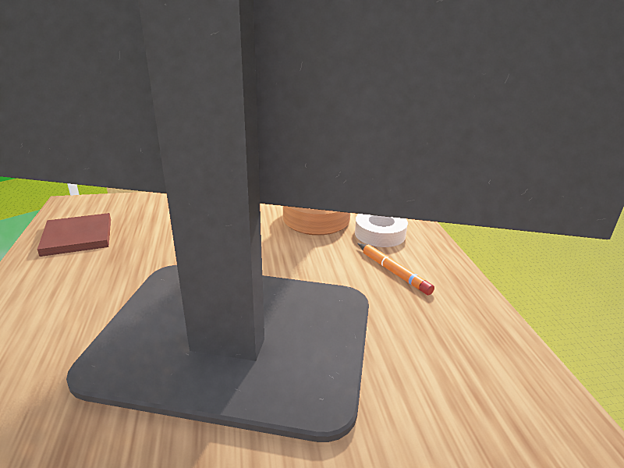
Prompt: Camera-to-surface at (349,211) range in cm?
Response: 30.0

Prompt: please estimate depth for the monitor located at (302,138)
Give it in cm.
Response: 28.1

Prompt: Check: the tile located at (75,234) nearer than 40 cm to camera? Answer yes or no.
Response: No.

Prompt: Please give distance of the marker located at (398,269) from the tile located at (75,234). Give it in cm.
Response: 36.6

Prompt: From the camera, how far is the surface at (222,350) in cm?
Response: 34.9

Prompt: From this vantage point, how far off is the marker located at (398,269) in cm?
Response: 46.5

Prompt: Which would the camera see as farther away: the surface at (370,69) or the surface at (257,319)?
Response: surface at (257,319)

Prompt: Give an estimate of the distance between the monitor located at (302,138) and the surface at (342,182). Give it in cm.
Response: 3.9

